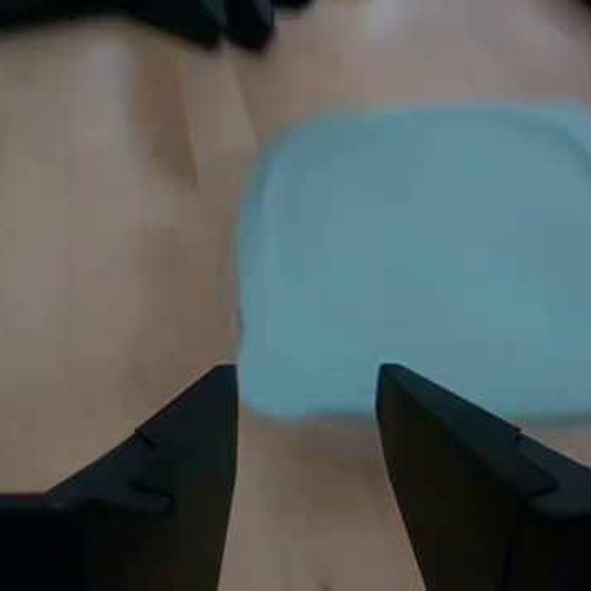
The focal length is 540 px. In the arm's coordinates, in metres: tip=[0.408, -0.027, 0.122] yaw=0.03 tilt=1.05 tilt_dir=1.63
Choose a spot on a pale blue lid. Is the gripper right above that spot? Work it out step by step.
Pale blue lid: at (455, 251)
Going straight down, the gripper lands at: (302, 551)
Error right in the image ≈ 0.060 m
Error up in the image ≈ 0.083 m
Image right, in the arm's axes = (cos(yaw), sin(yaw)) = (cos(0.03), sin(0.03)) = (1.000, 0.030)
Image up, in the arm's axes = (-sin(yaw), cos(yaw)) = (-0.030, 1.000)
Move = error right * image right + error up * image up = 0.060 * (1.000, 0.030) + 0.083 * (-0.030, 1.000) = (0.058, 0.085) m
Target = tip + move = (0.408, -0.027) + (0.058, 0.085) = (0.466, 0.058) m
Distance to move = sqrt(0.058^2 + 0.085^2) = 0.103 m
Lined up (within 0.02 m)? 0.103 >= 0.02, so no
